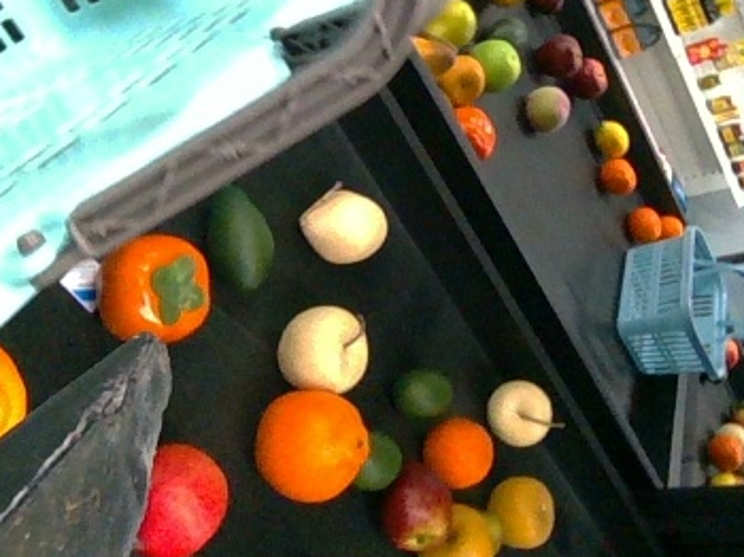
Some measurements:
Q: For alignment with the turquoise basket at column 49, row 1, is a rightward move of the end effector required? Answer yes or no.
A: No.
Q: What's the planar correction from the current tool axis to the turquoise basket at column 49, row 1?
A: Left 215 mm; down 76 mm.
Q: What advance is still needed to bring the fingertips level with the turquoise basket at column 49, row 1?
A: Roughly 381 mm.
